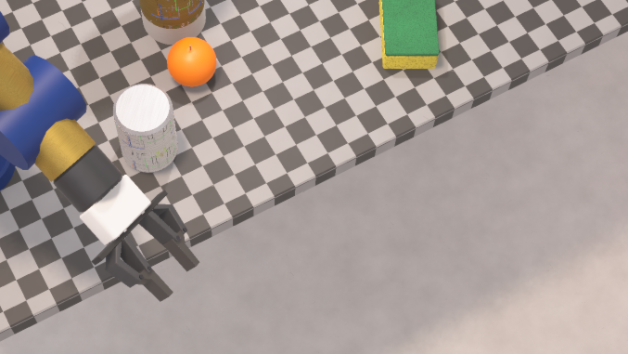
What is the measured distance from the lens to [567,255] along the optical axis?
240.4cm

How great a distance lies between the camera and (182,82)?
156.9 cm

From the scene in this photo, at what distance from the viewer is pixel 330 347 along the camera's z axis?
7.536 feet

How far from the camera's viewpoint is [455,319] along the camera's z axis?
2.333 m

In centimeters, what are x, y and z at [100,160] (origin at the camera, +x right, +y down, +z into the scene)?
(-22.5, -1.8, 124.1)

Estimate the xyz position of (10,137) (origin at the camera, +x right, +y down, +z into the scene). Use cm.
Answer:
(-30.8, -4.1, 119.3)

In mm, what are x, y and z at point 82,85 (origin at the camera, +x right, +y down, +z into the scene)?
(-314, -124, 1595)

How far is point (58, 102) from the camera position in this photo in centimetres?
122.0

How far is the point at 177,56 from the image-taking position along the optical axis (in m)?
1.555

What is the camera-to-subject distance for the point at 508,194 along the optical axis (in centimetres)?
245.8

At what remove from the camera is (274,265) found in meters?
2.367

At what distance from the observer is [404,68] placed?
1.623 metres
